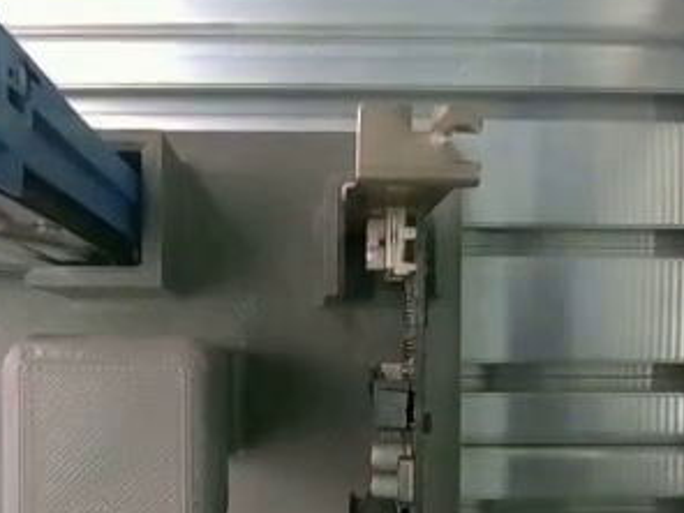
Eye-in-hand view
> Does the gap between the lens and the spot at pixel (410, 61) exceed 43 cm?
No.
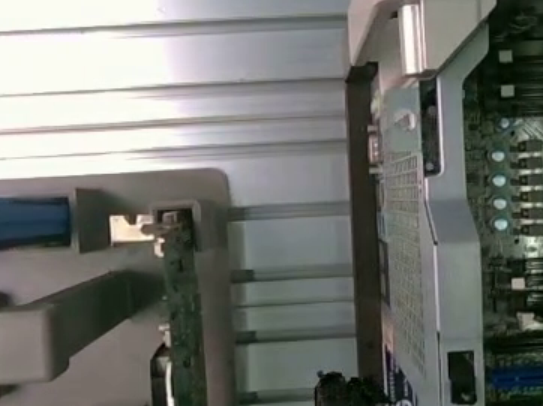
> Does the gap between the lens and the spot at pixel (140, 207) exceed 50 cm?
No.
